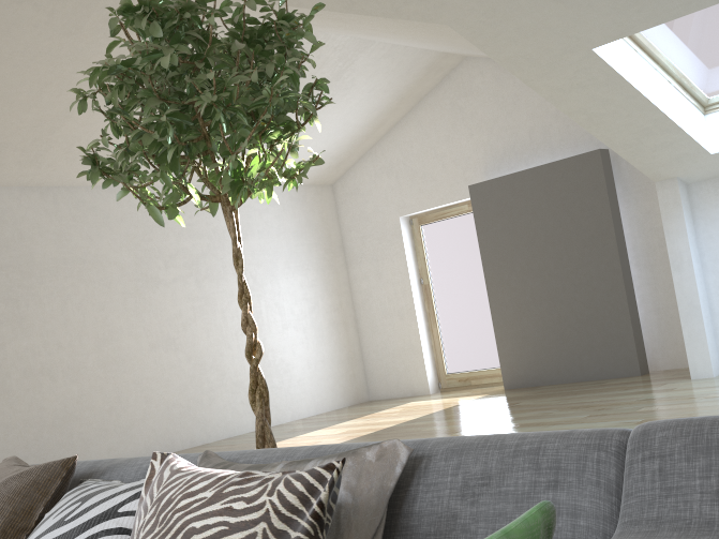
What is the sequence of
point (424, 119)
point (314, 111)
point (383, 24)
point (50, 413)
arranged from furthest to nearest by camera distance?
point (424, 119) > point (50, 413) > point (383, 24) > point (314, 111)

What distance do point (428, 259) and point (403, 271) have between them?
0.33 metres

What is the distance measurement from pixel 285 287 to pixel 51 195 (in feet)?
9.93

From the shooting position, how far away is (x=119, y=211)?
9731mm

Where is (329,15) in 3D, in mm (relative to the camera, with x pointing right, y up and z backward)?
(-205, 1749, -6614)

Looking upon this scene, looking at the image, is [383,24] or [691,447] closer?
[691,447]

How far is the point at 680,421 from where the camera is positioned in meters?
1.47

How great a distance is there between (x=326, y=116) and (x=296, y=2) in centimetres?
423

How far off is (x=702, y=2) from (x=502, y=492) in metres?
4.95

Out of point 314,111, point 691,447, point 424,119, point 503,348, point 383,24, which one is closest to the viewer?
point 691,447

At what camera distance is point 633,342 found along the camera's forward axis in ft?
29.9

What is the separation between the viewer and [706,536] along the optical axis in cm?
132

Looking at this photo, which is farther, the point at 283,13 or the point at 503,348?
the point at 503,348

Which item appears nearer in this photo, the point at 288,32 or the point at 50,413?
the point at 288,32

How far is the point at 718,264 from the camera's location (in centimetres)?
799

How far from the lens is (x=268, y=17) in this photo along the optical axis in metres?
2.79

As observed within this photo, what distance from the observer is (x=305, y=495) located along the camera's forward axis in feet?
5.19

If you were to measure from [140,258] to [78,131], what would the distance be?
1676 mm

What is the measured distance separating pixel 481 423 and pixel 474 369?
3544mm

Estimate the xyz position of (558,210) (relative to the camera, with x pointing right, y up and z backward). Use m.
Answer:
(2.02, 0.59, -9.58)

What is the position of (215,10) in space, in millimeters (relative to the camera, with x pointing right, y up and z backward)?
(-373, 675, -2507)

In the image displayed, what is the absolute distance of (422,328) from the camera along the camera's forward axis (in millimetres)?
11375

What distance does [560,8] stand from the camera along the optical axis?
595cm
